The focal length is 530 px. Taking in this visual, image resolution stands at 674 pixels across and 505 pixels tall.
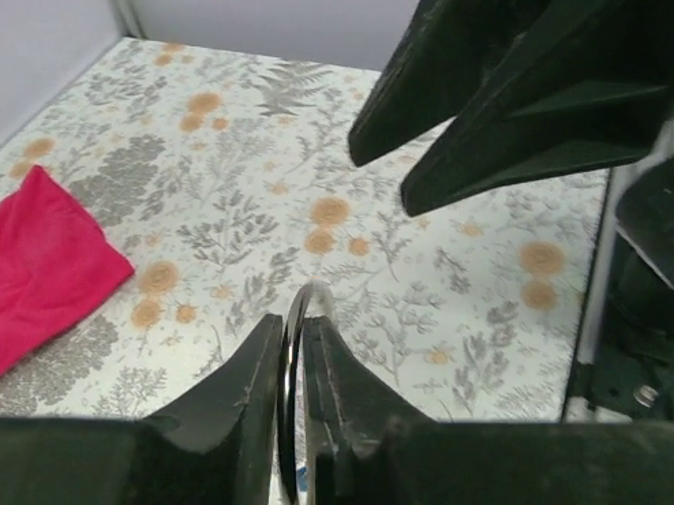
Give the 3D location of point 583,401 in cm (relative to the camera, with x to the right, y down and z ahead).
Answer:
(18.2, 11.1, 40.1)

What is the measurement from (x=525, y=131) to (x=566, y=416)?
305mm

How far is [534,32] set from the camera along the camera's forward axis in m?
0.140

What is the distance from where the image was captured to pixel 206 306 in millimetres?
482

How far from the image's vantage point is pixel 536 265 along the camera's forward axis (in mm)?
481

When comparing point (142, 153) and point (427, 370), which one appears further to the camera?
point (142, 153)

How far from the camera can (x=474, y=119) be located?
0.146 metres

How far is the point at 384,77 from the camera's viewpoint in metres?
0.170

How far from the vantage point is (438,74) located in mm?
174

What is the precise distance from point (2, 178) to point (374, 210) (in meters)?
0.463

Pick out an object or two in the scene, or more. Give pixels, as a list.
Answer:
- thin silver keyring (303, 298)

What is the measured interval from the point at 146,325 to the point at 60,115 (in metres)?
0.397

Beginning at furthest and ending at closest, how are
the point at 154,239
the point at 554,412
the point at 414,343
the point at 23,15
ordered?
the point at 23,15 > the point at 154,239 > the point at 414,343 > the point at 554,412

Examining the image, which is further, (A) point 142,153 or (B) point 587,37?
(A) point 142,153

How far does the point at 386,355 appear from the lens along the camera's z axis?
0.438m

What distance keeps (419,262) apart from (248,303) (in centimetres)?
16.1

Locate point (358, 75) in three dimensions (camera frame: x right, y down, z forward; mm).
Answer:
(26, -227, 687)

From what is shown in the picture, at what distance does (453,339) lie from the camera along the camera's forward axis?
1.450 ft
